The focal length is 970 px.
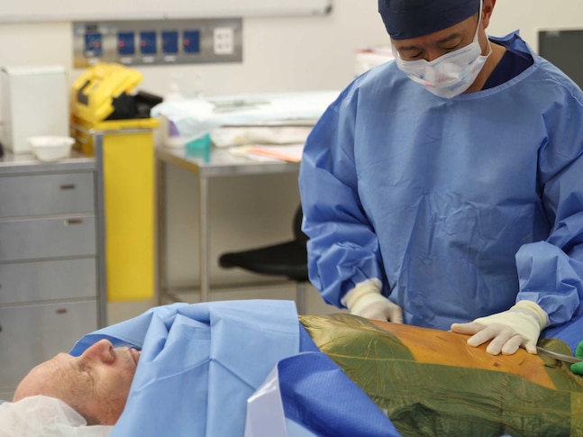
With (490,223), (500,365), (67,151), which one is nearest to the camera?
(500,365)

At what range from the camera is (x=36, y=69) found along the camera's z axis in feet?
10.4

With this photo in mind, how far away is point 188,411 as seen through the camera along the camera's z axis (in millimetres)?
1404

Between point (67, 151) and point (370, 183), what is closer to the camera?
point (370, 183)

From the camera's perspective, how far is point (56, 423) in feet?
4.83

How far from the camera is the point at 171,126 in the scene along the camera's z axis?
11.3ft

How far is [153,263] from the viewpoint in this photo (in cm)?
358

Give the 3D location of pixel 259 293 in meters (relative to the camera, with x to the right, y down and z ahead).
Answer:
(-0.13, 0.30, 3.93)

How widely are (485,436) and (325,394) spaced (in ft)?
0.81

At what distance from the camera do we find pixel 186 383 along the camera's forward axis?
1417 millimetres

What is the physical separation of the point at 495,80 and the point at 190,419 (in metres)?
0.83

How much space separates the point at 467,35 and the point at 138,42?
2059 mm

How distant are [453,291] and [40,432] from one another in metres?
0.78

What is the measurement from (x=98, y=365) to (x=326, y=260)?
506mm

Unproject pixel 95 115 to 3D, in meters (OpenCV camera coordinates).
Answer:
(-0.64, -0.33, 3.12)

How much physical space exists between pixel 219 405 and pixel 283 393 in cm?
9

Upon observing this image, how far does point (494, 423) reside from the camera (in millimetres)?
1430

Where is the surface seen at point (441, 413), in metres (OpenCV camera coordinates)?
(0.22, 0.28, 1.42)

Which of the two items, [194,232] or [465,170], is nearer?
[465,170]

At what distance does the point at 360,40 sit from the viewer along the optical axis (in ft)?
12.6

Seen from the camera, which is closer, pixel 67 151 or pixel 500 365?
pixel 500 365

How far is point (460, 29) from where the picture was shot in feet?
5.48

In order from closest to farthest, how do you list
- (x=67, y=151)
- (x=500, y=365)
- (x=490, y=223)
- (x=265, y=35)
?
(x=500, y=365), (x=490, y=223), (x=67, y=151), (x=265, y=35)
